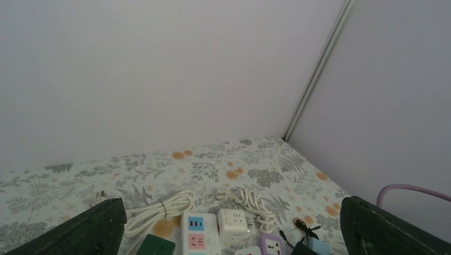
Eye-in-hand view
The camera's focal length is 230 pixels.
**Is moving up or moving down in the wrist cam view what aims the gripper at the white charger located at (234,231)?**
down

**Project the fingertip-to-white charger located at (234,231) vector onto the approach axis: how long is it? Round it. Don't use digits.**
twenty-eight centimetres

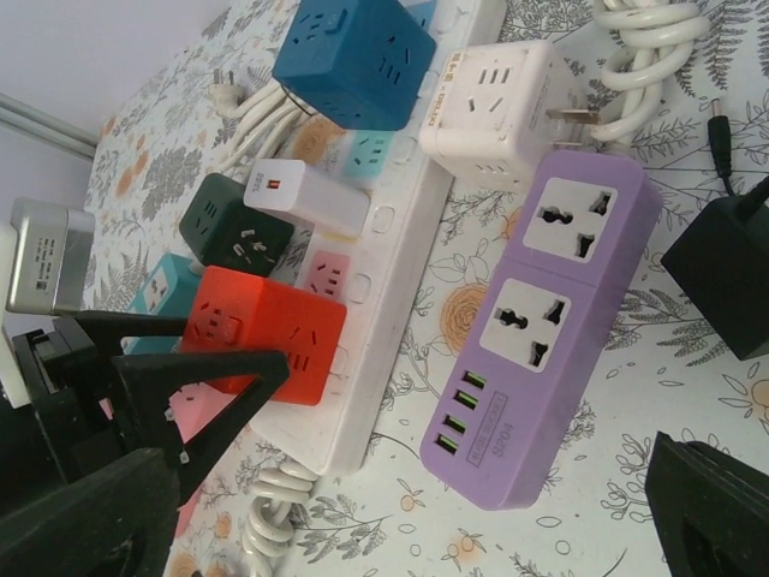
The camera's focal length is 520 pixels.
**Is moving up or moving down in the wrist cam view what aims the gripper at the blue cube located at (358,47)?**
up

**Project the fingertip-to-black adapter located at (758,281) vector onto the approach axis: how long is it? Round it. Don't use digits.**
nine centimetres

